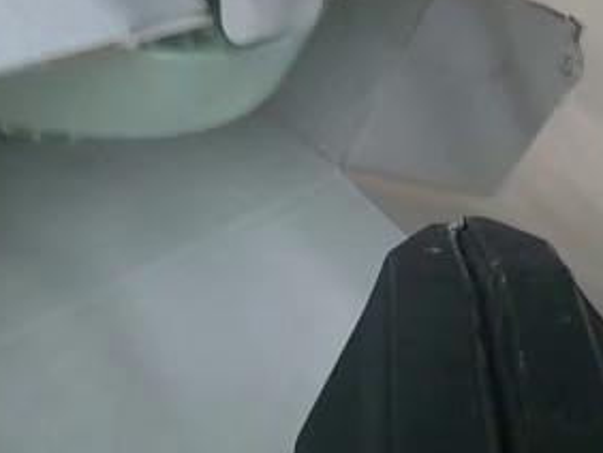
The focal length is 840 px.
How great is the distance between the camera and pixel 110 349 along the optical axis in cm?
22.9

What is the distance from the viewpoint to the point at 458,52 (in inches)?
10.82

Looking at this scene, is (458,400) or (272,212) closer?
(458,400)

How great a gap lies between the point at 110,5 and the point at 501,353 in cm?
11.8

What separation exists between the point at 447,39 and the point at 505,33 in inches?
0.81

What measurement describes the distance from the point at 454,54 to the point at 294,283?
0.09 meters

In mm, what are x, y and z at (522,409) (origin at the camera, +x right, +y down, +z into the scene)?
(16, 14, 61)

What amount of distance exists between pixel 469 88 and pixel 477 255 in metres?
0.22

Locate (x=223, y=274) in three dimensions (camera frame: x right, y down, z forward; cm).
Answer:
(-2.3, 1.4, 26.0)

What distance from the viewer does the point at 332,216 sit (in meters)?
0.29

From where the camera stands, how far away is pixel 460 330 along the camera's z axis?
0.07m

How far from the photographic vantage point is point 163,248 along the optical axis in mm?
260

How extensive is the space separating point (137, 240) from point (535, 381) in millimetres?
207

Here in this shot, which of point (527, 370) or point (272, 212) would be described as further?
point (272, 212)

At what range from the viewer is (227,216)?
0.28 metres

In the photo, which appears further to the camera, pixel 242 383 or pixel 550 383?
pixel 242 383

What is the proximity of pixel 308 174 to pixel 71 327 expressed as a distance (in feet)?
0.35

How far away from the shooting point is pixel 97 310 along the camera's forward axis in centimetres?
23.6

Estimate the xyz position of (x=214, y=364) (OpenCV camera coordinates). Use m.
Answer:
(-0.023, 0.038, 0.236)

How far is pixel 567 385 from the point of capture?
63 millimetres

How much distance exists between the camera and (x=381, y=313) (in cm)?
7.2
